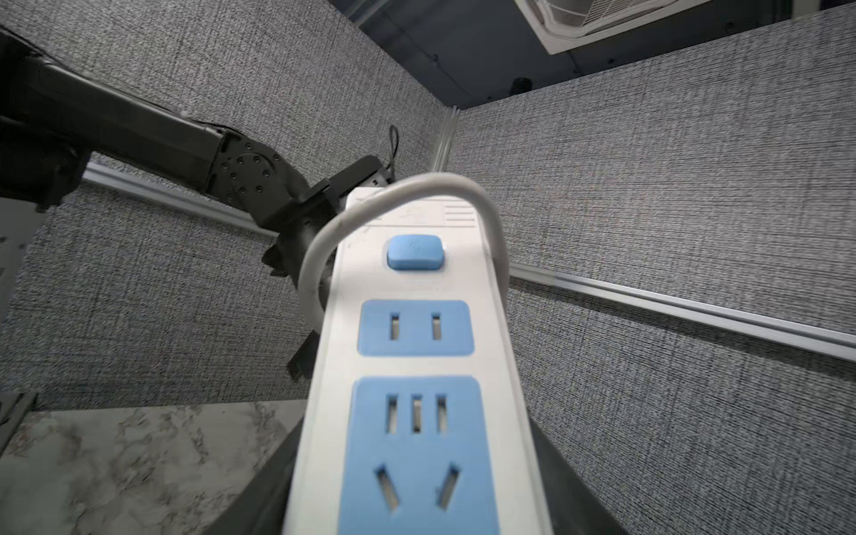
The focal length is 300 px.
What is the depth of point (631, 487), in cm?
48.9
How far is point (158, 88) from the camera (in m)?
0.598
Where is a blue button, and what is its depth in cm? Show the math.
Position in the image: (414, 251)
Edges: (387, 252), (443, 252)
Apparent size = 443 - 387 = 56 px
Real size ≈ 2.0 cm
Depth = focal length × real size / apparent size = 300 × 2.0 / 56 = 10.7 cm
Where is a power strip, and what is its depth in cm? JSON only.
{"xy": [417, 454], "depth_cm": 7.3}
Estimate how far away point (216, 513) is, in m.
0.438
